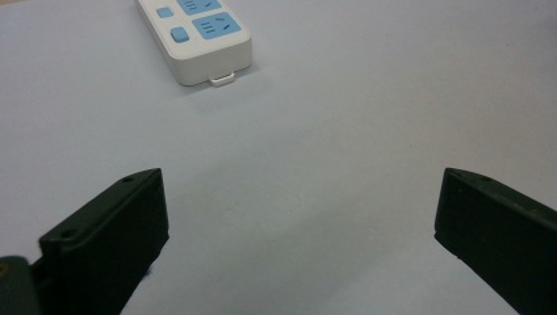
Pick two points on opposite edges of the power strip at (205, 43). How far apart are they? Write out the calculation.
Real size ≈ 7.8 cm
Opposite edges: (158, 43), (251, 43)
Apparent size = 251 - 158 = 93 px
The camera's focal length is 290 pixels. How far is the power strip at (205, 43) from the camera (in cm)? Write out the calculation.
Distance from the camera = focal length * real size / apparent size = 290 * 7.8 / 93 = 24.3 cm
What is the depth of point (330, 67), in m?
0.267
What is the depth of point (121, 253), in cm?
6.9
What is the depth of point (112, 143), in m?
0.206
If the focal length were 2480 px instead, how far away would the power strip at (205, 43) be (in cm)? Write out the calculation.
Distance from the camera = focal length * real size / apparent size = 2480 * 7.8 / 93 = 208.0 cm
